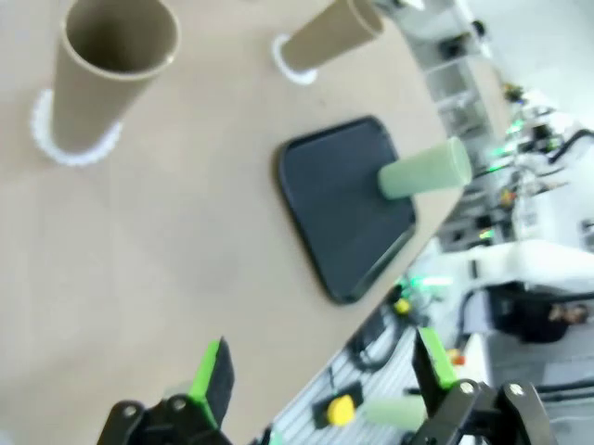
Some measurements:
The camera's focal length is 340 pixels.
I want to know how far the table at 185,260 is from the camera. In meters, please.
0.350 meters
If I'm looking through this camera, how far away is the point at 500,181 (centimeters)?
207.9 centimeters
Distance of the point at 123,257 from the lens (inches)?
11.9 inches
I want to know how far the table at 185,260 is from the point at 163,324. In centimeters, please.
7.3 centimeters
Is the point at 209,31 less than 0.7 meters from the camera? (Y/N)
Y
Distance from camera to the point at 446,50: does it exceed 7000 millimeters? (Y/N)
N
